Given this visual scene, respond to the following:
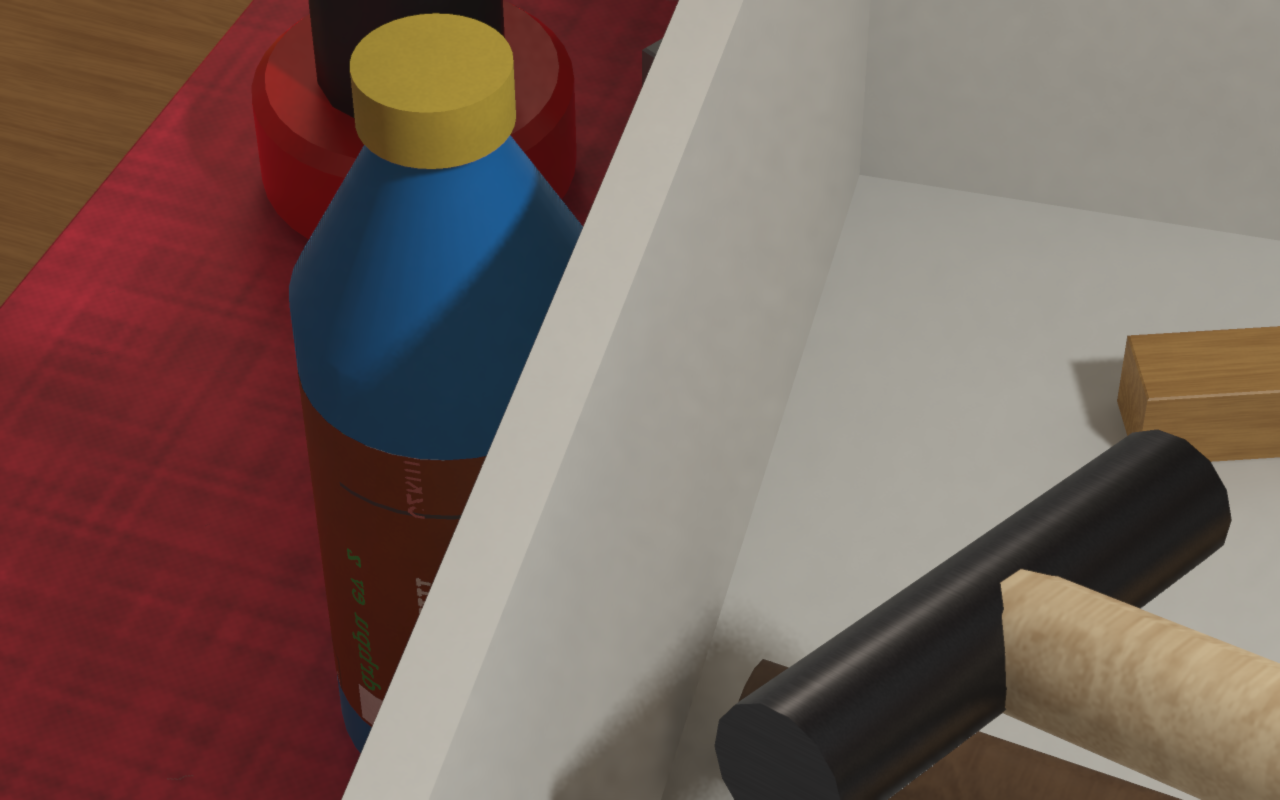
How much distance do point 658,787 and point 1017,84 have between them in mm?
230

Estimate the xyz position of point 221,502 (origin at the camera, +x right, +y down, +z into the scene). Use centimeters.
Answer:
(-10.2, 2.5, 67.3)

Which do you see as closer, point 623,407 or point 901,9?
point 623,407

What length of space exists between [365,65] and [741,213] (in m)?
0.102

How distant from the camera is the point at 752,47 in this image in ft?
1.811

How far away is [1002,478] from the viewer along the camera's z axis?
2.206ft

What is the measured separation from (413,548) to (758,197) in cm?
11.0

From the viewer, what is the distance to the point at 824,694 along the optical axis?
43.5 cm

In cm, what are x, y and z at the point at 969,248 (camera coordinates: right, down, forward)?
(8.8, -4.0, 73.4)

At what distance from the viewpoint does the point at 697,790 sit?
1.982ft

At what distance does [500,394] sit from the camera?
523 mm

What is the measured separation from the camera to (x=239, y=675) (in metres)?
0.633

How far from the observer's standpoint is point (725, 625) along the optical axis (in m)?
0.639

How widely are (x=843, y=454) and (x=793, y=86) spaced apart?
0.107 metres

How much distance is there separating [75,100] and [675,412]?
1386 mm

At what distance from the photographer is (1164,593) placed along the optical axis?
2.115 feet

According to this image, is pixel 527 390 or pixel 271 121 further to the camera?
pixel 271 121

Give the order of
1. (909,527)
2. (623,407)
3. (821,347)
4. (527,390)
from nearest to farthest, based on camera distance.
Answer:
(527,390) < (623,407) < (909,527) < (821,347)

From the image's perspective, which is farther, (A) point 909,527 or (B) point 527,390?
(A) point 909,527

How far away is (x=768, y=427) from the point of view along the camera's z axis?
2.188 feet

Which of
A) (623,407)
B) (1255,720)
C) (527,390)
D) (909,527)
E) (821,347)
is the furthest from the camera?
(821,347)

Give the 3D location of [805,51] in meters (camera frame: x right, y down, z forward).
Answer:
(0.037, -0.079, 0.622)

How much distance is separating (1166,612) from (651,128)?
207mm
